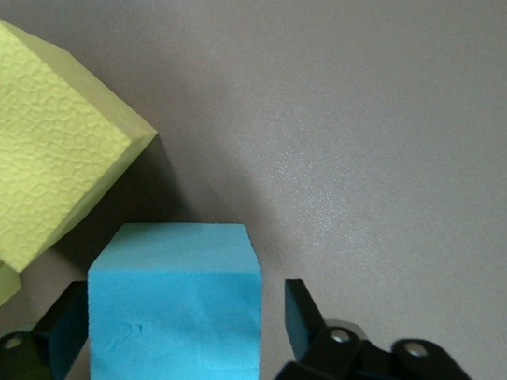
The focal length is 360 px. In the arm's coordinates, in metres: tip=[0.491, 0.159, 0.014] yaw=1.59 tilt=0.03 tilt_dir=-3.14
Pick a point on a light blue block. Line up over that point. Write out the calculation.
Light blue block: at (174, 288)
Spot straight below the gripper: (188, 289)
Gap right in the picture ≈ -0.003 m
Gap up in the picture ≈ 0.019 m
Picture right, in the arm's axes = (cos(yaw), sin(yaw)) = (cos(1.59), sin(1.59)) = (-0.019, 1.000)
Picture up, in the arm's axes = (-sin(yaw), cos(yaw)) = (-1.000, -0.019)
Move = gap right × picture right + gap up × picture up = -0.003 × (-0.019, 1.000) + 0.019 × (-1.000, -0.019) = (-0.019, -0.003) m
Target = tip + move = (0.491, 0.159) + (-0.019, -0.003) = (0.472, 0.156) m
Distance to move = √((-0.019)² + (-0.003)²) = 0.019 m
Lined up before the move (within 0.02 m)? 0.019 < 0.02, so yes
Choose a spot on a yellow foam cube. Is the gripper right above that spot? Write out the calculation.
Yellow foam cube: at (21, 139)
Spot straight below the gripper: (188, 289)
Gap right in the picture ≈ -0.051 m
Gap up in the picture ≈ 0.070 m
Picture right, in the arm's axes = (cos(yaw), sin(yaw)) = (cos(1.59), sin(1.59)) = (-0.019, 1.000)
Picture up, in the arm's axes = (-sin(yaw), cos(yaw)) = (-1.000, -0.019)
Move = gap right × picture right + gap up × picture up = -0.051 × (-0.019, 1.000) + 0.070 × (-1.000, -0.019) = (-0.069, -0.052) m
Target = tip + move = (0.491, 0.159) + (-0.069, -0.052) = (0.422, 0.107) m
Distance to move = √((-0.069)² + (-0.052)²) = 0.086 m
Lined up (within 0.02 m)? 0.086 ≥ 0.02, so no
